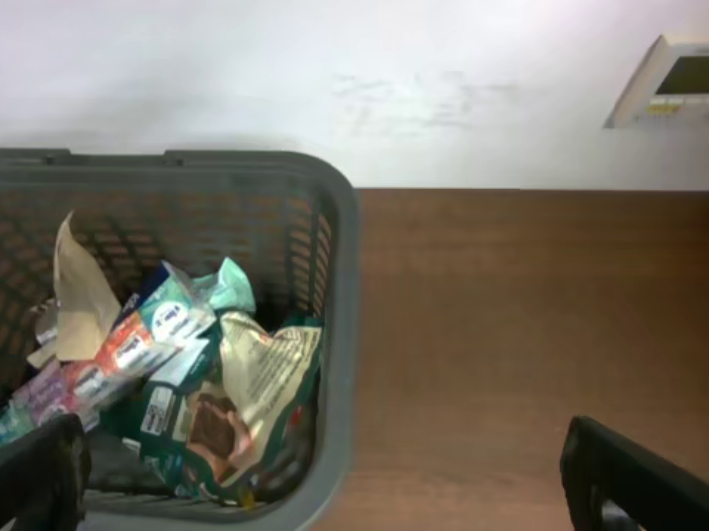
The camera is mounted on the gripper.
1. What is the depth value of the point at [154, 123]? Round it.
~64 cm
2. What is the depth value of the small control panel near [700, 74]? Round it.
~56 cm
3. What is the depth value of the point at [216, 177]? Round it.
~42 cm
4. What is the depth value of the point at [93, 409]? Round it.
~49 cm
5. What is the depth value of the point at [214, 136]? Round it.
~66 cm
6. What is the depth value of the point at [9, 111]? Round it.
~62 cm
